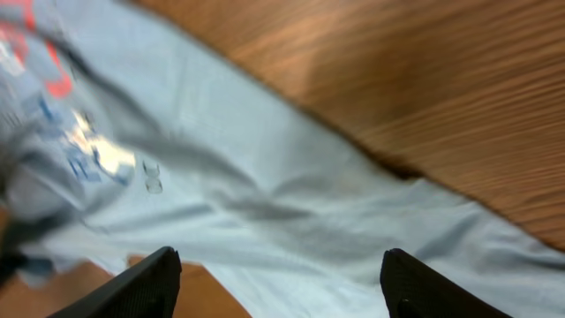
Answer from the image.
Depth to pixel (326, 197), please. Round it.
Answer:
Along the camera's viewing axis, pixel (326, 197) is 0.24 meters out.
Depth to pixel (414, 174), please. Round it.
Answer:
Along the camera's viewing axis, pixel (414, 174) is 0.21 meters out.
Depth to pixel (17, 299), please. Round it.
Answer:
Along the camera's viewing axis, pixel (17, 299) is 0.48 meters out.
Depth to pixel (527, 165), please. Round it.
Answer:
Along the camera's viewing axis, pixel (527, 165) is 0.19 meters out.
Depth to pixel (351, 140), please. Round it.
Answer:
Along the camera's viewing axis, pixel (351, 140) is 0.21 meters out.
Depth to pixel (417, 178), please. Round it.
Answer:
Along the camera's viewing axis, pixel (417, 178) is 0.21 meters out.
